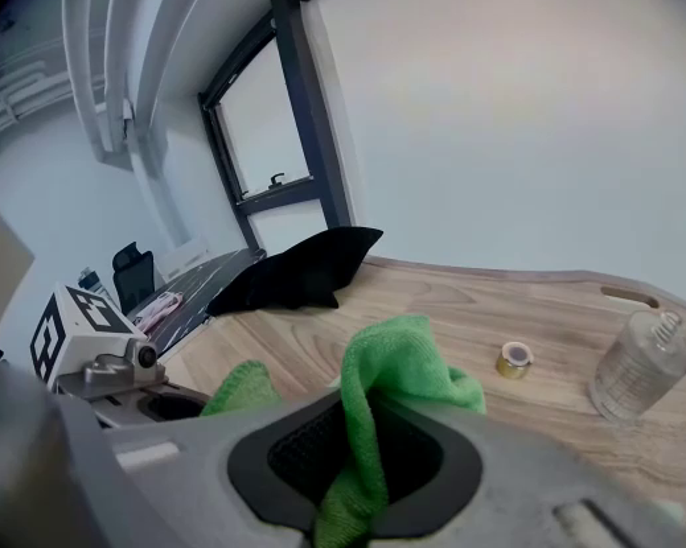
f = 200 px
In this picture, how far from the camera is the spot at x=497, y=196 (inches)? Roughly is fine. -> About 20 inches.
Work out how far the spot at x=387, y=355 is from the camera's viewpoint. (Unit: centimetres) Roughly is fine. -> About 9 centimetres.
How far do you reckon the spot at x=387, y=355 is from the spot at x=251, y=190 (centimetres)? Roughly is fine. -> About 151 centimetres.
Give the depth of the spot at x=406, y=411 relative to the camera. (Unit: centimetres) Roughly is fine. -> About 7 centimetres.
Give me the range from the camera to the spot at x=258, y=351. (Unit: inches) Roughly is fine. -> About 10 inches.
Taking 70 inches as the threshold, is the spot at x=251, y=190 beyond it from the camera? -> No.
